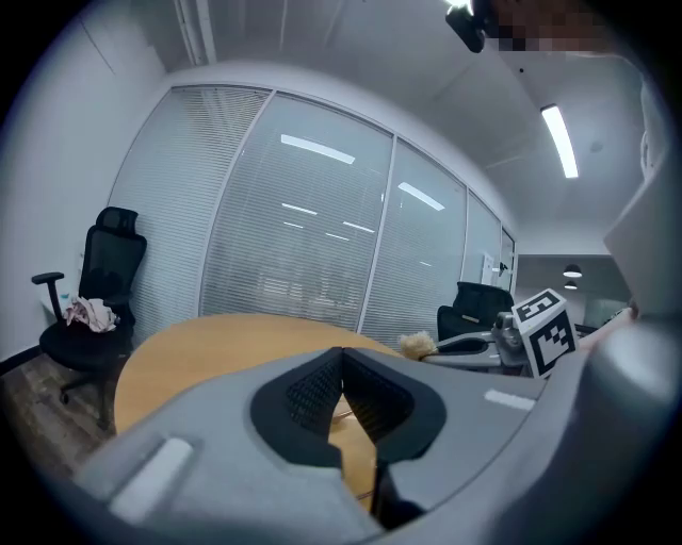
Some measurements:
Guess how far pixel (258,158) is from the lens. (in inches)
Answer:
Roughly 34.7 inches
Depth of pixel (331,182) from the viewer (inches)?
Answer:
Roughly 41.1 inches
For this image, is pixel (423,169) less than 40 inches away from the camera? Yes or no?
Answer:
No
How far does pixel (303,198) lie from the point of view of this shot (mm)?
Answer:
Roughly 992 millimeters
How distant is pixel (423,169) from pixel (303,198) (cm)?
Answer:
Roughly 120.1 centimeters
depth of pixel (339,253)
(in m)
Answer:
Roughly 1.084 meters
